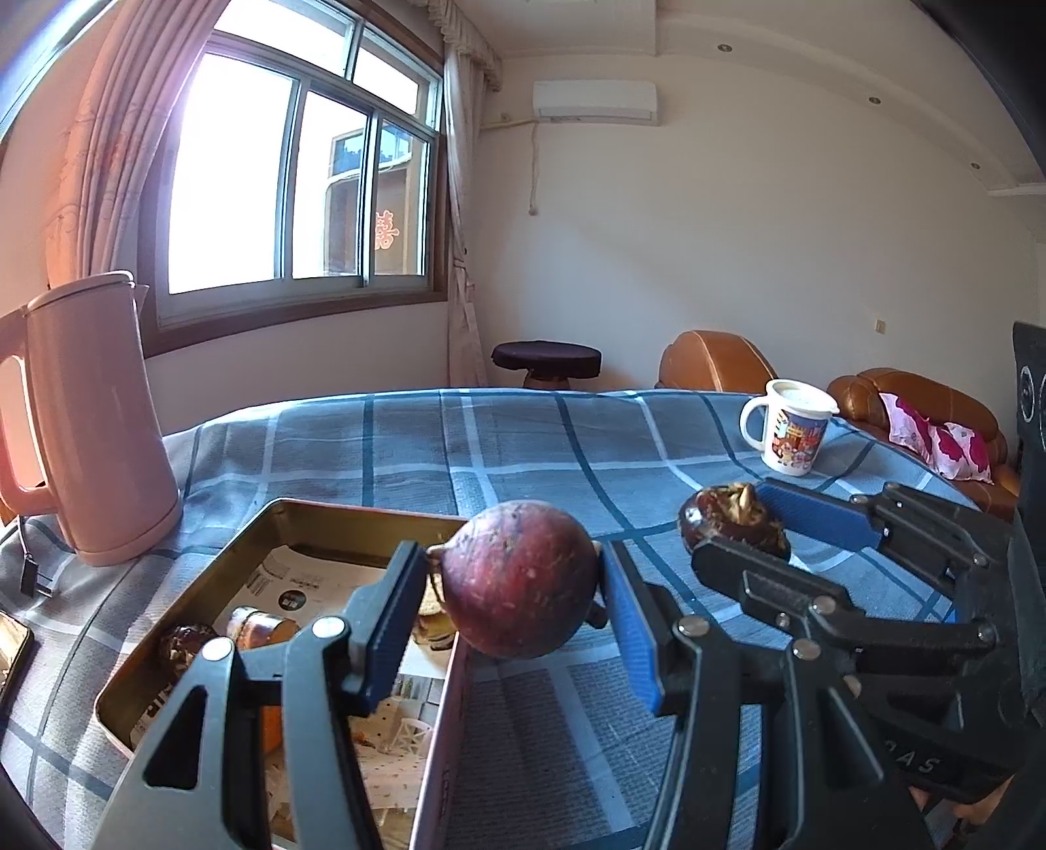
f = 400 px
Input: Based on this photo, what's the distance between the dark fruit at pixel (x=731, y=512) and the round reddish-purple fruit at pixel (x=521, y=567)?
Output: 7 centimetres
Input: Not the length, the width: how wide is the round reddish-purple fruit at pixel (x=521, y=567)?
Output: 5 centimetres
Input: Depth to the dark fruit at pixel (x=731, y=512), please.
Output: 12 centimetres
